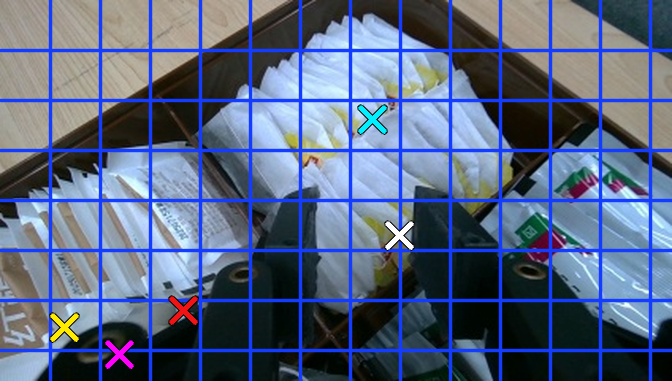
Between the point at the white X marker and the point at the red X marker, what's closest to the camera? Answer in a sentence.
Comparing how far the point at the white X marker and the point at the red X marker are from the camera, the nearer is the point at the red X marker.

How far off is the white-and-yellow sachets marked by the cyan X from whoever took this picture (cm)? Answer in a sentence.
The photo places the white-and-yellow sachets marked by the cyan X at a depth of 16.5 centimetres.

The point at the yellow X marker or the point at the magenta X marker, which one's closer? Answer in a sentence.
Between the point at the magenta X marker and the point at the yellow X marker, the one closer to the camera is the point at the magenta X marker.

